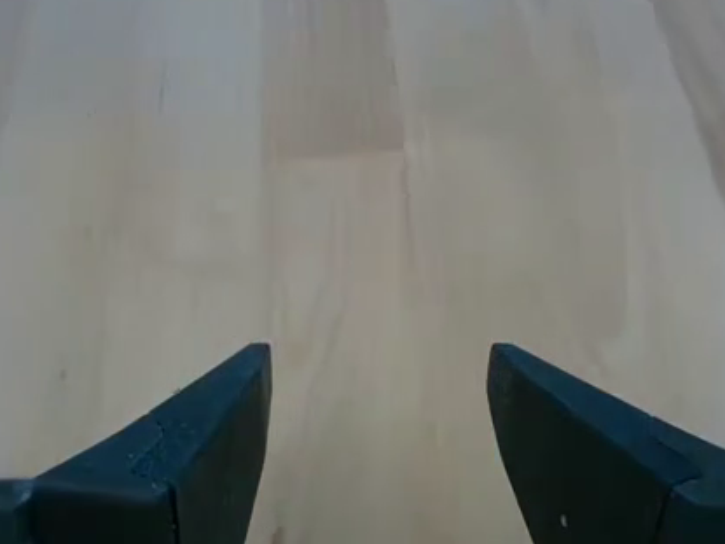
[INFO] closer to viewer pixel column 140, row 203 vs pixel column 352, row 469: pixel column 352, row 469
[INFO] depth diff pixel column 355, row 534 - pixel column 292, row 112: -2.0in
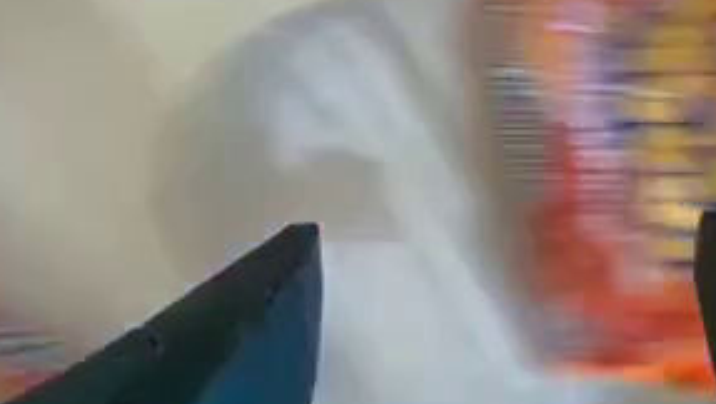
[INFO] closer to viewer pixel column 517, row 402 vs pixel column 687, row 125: pixel column 687, row 125
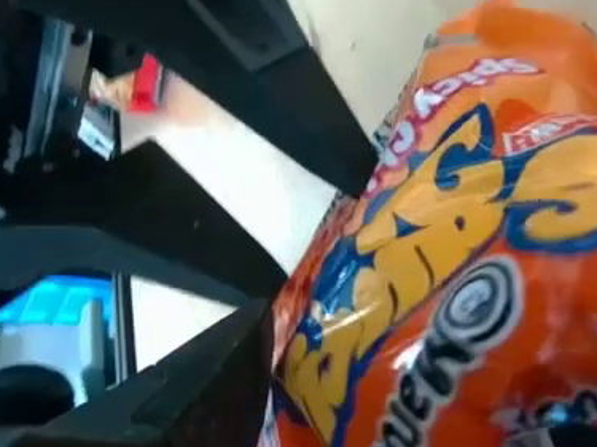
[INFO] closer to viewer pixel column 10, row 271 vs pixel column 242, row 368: pixel column 242, row 368
